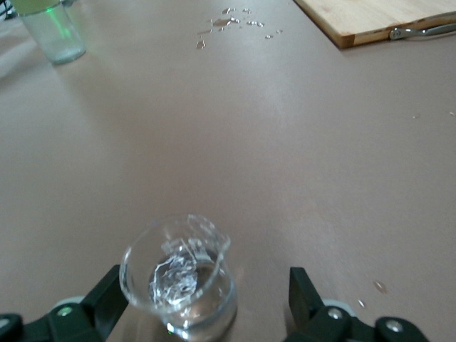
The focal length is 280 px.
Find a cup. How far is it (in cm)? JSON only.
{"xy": [174, 276], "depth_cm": 15.4}
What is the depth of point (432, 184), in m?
0.193
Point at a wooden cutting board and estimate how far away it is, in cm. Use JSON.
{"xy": [352, 23], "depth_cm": 36.4}
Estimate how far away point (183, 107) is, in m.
0.324
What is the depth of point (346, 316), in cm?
10.2
